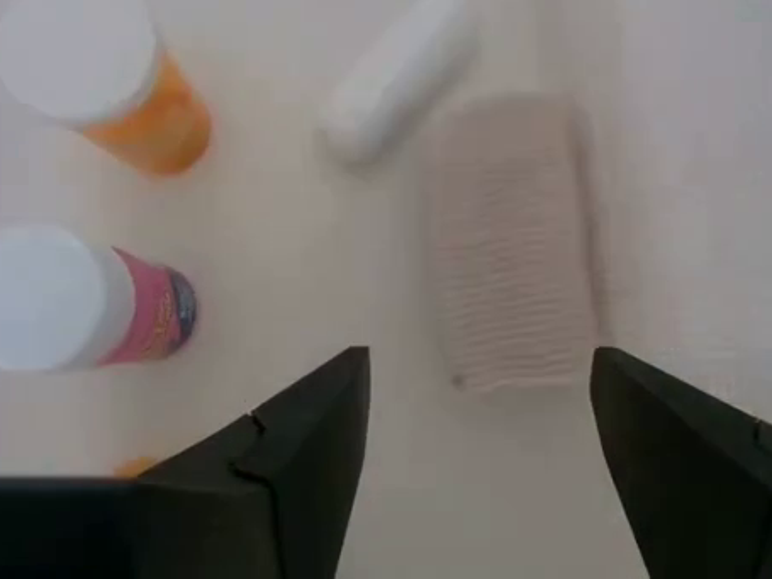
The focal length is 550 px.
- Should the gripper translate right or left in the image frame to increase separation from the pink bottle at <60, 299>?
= right
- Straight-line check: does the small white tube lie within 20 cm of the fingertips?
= Yes.
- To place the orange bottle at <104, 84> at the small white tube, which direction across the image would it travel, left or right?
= right
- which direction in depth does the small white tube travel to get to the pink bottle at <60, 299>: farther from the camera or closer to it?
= closer
